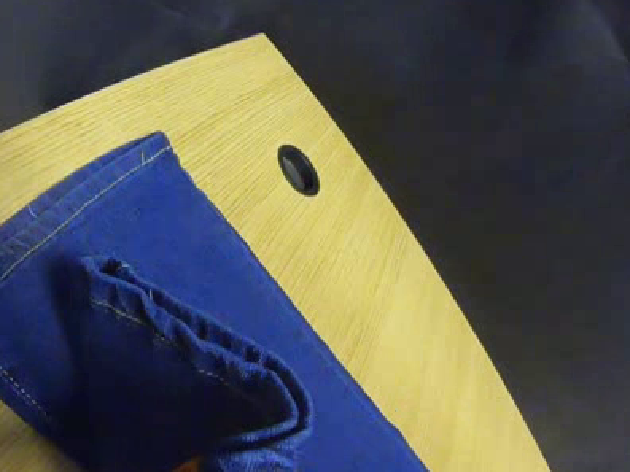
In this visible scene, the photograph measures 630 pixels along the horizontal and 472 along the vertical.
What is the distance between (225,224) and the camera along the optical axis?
1.229ft

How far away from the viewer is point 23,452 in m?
0.186

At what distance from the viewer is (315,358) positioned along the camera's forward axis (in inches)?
15.65

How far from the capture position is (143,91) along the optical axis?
14.37 inches

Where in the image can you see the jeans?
(115, 312)

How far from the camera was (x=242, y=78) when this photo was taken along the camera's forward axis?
0.500m

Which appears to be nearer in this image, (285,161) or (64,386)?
(64,386)

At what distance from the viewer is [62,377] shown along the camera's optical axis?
21.4 centimetres

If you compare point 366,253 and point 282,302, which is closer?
point 282,302

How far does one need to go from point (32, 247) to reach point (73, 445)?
0.117m

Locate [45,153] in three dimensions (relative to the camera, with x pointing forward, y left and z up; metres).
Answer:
(0.269, 0.158, 0.058)

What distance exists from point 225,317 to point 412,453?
0.272 metres

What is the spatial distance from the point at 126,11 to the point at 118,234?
0.479m

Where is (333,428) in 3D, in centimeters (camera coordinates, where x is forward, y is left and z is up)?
(37.8, -1.8, -17.2)

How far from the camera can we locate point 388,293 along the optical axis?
55.9 cm

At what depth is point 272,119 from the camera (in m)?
0.515

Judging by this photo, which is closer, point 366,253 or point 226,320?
point 226,320

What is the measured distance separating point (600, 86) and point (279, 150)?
0.365 metres
